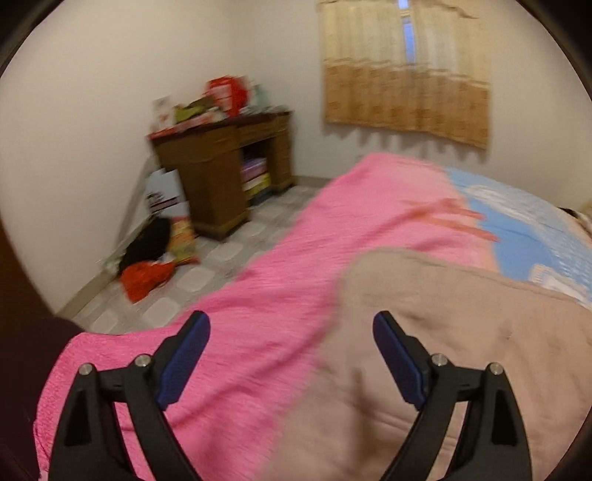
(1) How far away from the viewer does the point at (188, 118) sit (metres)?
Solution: 1.145
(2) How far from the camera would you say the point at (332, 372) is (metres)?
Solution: 0.177
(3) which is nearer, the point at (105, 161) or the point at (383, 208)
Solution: point at (383, 208)
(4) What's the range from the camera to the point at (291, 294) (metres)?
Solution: 0.276
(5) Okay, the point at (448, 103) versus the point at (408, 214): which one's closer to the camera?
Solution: point at (408, 214)
